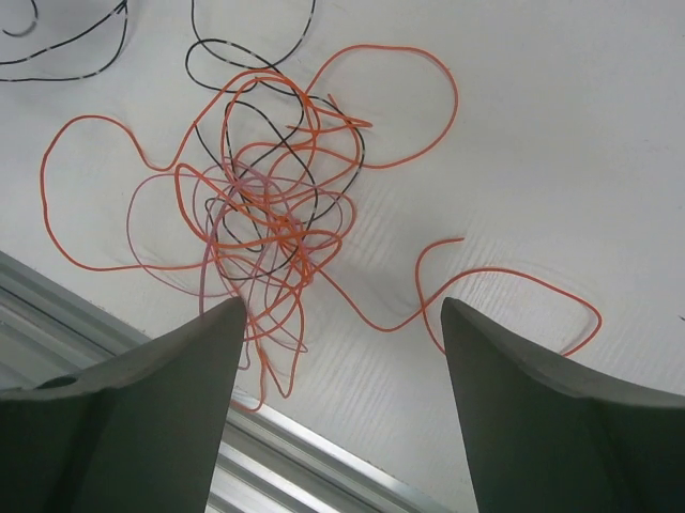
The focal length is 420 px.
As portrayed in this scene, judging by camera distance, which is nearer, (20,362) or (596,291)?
(596,291)

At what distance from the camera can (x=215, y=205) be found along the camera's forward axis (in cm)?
30.0

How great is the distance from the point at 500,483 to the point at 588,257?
0.224 meters

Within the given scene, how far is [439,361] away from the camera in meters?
0.286

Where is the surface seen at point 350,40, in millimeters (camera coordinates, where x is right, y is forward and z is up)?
(2, 291, 151)

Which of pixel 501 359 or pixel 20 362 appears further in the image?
pixel 20 362

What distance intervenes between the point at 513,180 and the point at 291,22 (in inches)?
7.46

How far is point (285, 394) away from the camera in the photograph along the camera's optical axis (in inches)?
11.72

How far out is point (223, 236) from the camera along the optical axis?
0.300m

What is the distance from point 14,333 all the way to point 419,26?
15.01 inches

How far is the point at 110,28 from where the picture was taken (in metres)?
0.309

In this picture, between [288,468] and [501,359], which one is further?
[288,468]

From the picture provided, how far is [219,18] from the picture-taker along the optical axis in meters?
0.300

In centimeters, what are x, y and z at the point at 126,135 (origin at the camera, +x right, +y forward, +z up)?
(-16.5, 30.8, 9.0)

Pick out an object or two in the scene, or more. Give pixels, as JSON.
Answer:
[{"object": "orange strand", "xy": [511, 270]}]

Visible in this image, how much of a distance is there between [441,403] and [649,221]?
0.595ft

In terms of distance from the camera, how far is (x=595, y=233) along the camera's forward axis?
274 millimetres

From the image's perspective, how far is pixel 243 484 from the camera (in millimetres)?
302
